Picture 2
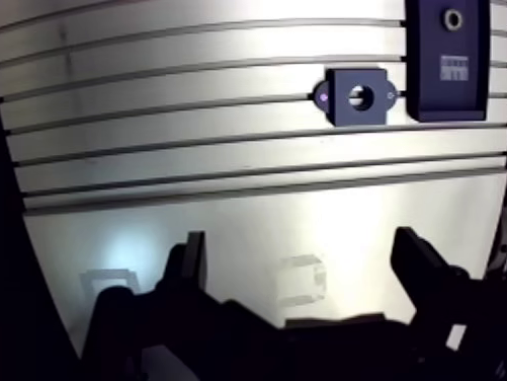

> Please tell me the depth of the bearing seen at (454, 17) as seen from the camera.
18.1 in
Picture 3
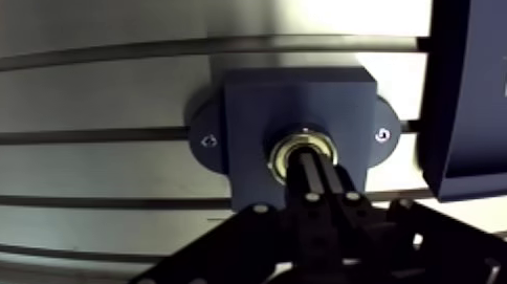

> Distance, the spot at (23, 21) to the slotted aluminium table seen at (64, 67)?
1.5 in
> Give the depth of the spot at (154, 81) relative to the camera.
8.4 in
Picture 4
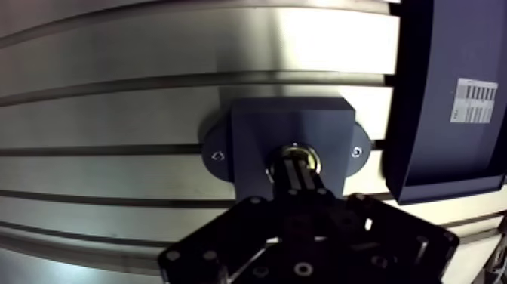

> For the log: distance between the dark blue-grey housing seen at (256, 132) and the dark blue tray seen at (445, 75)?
5.7 in
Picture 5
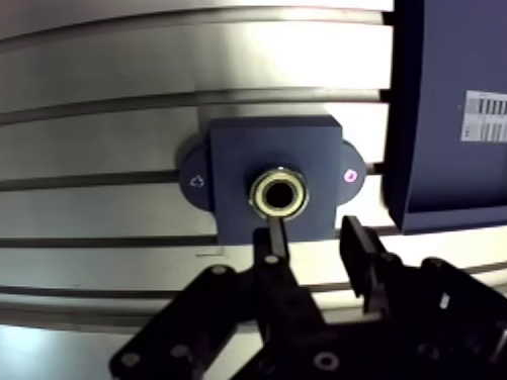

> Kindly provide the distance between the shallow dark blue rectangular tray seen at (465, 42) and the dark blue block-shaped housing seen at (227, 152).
6.7 in
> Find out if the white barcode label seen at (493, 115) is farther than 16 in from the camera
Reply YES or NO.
NO
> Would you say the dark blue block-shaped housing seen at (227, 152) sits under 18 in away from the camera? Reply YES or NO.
YES
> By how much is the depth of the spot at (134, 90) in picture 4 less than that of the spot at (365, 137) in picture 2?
13.6 in
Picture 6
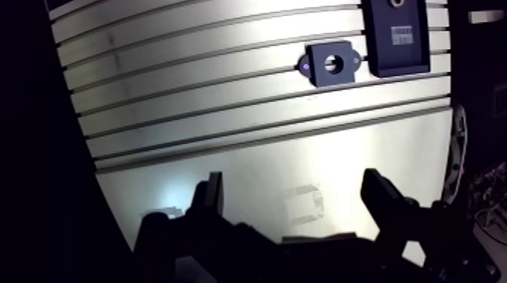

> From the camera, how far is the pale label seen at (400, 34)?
18.4 in
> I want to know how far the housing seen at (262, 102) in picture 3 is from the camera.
7.6 in
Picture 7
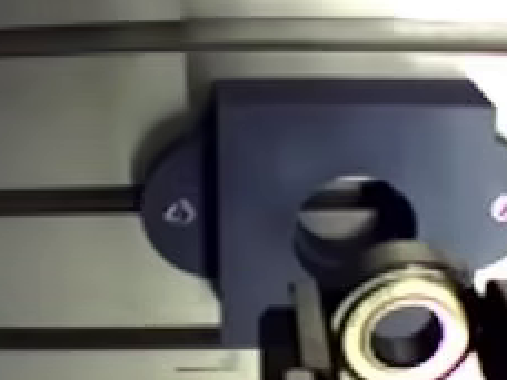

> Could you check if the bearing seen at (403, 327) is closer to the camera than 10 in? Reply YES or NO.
YES
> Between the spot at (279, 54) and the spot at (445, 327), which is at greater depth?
The spot at (279, 54)
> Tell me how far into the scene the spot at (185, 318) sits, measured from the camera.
10.7 in
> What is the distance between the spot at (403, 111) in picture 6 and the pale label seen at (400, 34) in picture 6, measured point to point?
6.3 in
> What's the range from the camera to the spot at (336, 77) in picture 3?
7.7 in
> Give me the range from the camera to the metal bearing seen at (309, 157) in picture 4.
6.8 in
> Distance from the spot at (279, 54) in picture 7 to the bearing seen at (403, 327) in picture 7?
3.6 in
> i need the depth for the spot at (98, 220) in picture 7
10.1 in
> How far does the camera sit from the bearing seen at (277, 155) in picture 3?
7.7 in
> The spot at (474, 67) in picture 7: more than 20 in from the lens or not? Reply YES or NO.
NO
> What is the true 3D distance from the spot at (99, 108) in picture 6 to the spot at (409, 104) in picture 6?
24.9 in
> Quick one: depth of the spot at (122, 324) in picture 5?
11.6 in
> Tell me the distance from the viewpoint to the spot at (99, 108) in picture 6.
20.4 in
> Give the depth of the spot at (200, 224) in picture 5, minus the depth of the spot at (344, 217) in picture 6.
-14.0 in
